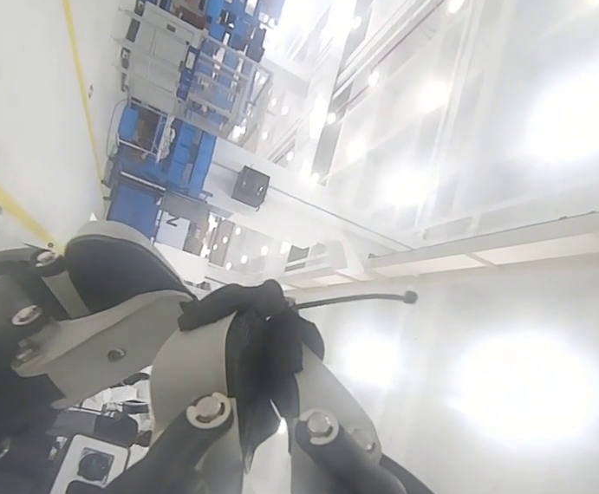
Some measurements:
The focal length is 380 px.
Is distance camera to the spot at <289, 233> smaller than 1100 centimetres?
yes
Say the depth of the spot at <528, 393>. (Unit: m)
About 3.771 metres from the camera.
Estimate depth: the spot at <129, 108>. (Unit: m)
Roughly 5.733 metres.
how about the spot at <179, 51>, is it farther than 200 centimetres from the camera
yes
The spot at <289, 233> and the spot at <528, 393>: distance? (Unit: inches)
Best guess: 158.8 inches.
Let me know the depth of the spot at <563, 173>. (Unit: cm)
417.1 centimetres, roughly.
